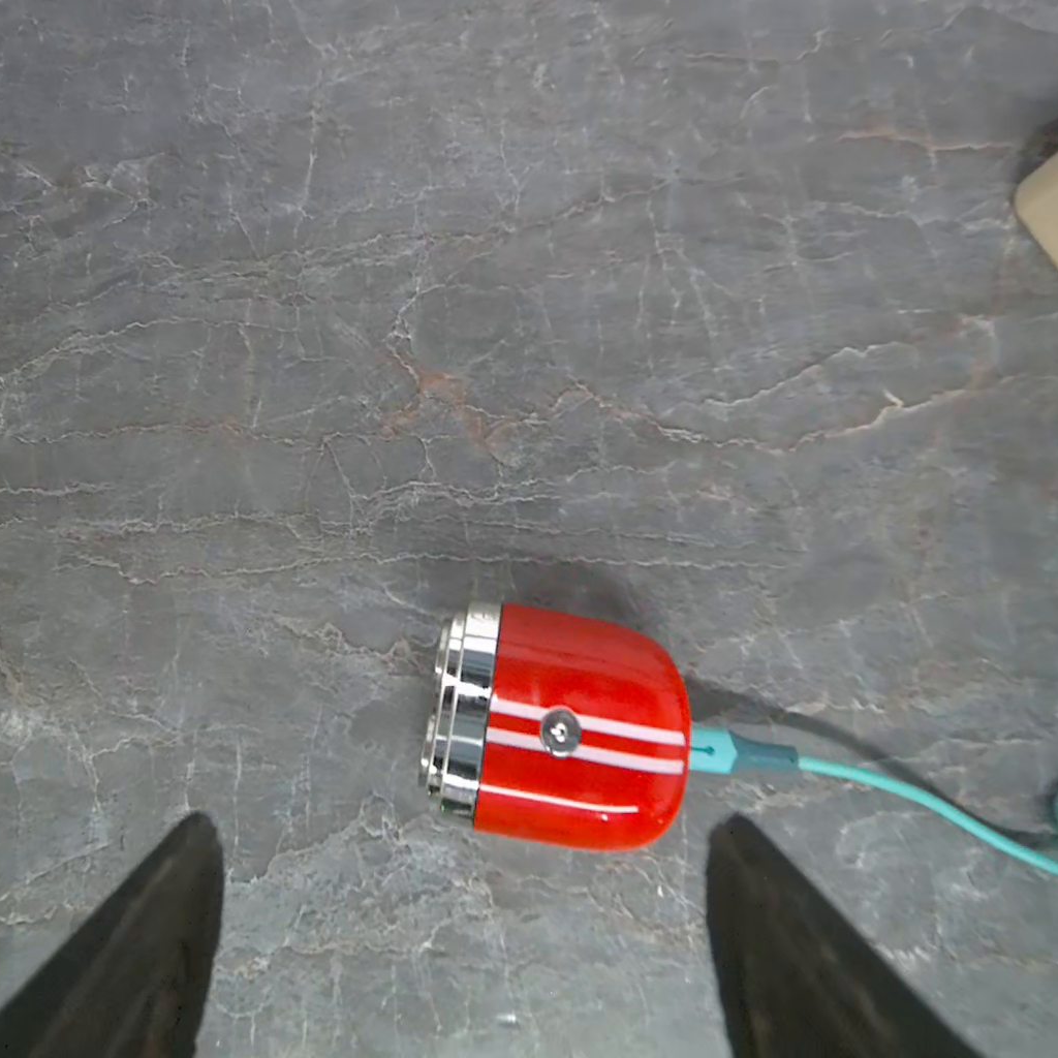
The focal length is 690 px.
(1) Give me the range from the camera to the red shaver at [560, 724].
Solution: approximately 0.180 meters
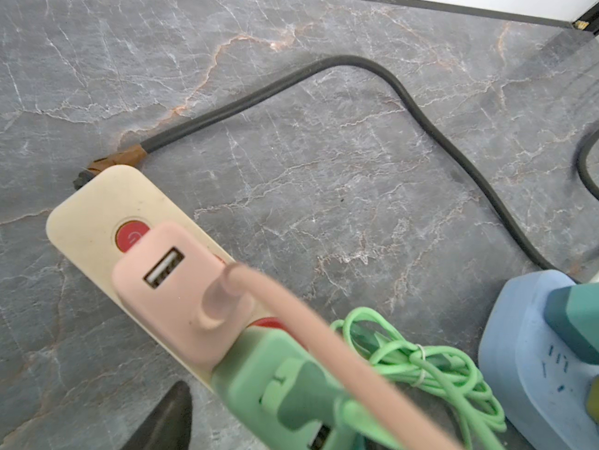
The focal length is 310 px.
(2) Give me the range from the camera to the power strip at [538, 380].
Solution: approximately 0.179 meters
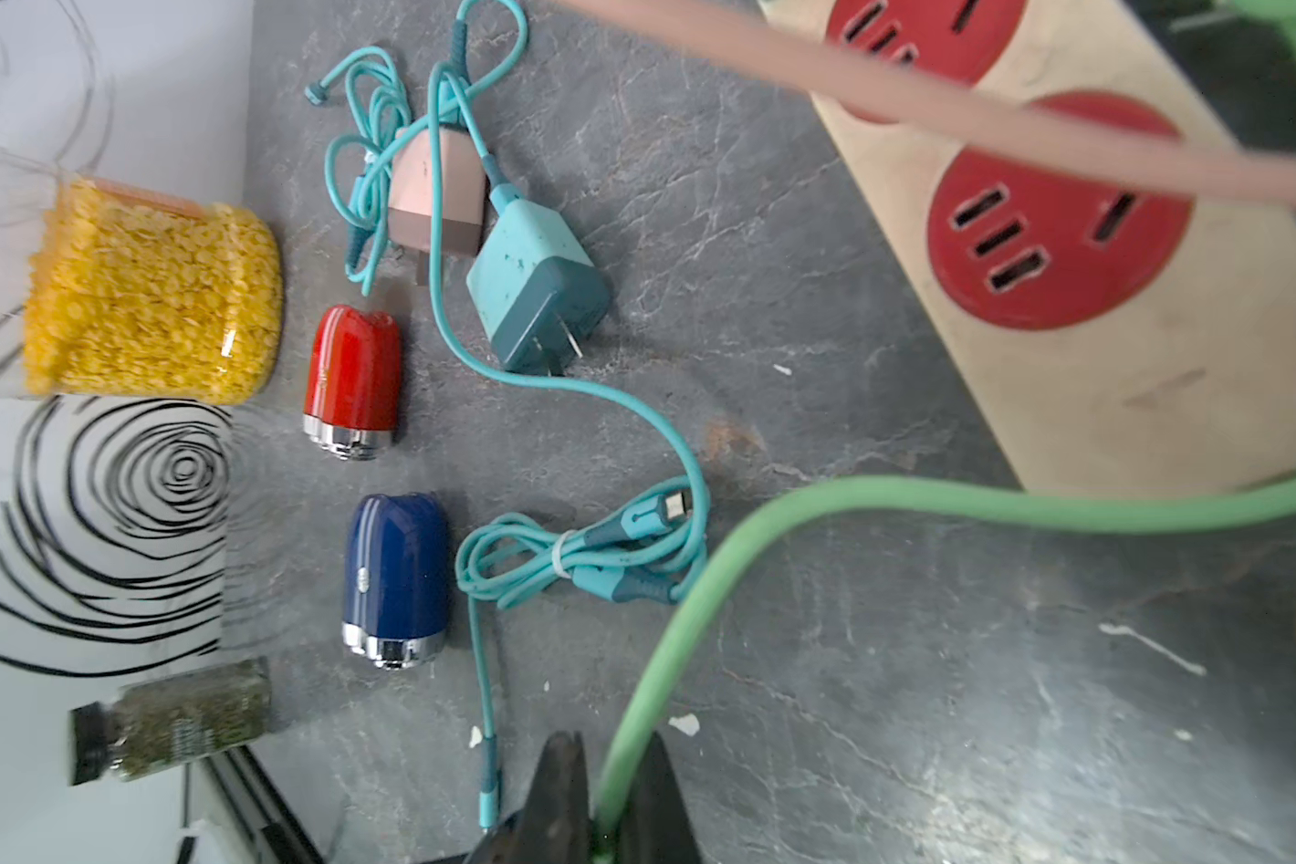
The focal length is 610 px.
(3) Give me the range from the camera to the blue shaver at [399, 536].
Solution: approximately 0.265 meters
